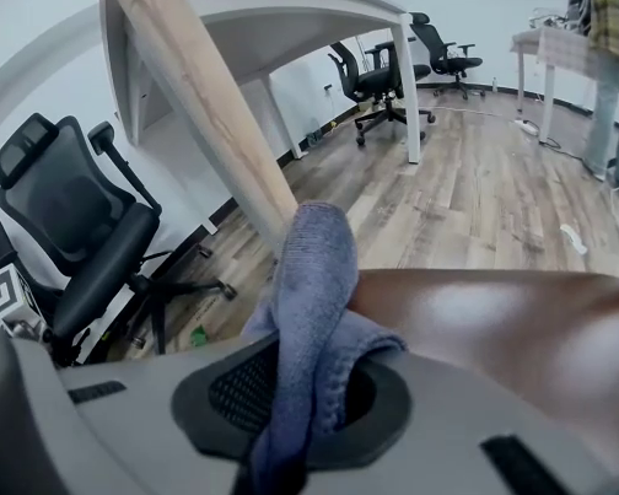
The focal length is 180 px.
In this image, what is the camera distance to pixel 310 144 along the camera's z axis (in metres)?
1.508

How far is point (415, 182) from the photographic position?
2.612 ft

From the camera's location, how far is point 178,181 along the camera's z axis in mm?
885

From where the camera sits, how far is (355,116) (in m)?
1.756

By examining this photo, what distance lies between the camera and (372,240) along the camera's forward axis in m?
0.674

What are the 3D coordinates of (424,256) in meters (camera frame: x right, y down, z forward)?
(0.376, 0.029, 0.559)

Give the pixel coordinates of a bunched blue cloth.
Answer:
(315,286)

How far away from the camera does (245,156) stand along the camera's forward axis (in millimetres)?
82

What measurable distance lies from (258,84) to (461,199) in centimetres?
140.3

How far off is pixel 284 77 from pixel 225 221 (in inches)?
47.31

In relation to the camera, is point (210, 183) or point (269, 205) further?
point (210, 183)

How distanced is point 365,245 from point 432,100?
225.0 centimetres

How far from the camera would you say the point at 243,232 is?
0.992 m

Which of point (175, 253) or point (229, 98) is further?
point (175, 253)

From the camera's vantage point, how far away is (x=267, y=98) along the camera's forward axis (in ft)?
3.611

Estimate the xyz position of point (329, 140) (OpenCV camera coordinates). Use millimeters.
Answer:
(183, -926, 1475)

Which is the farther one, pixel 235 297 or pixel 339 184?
pixel 339 184

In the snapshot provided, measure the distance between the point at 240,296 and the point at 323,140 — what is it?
58.16 inches
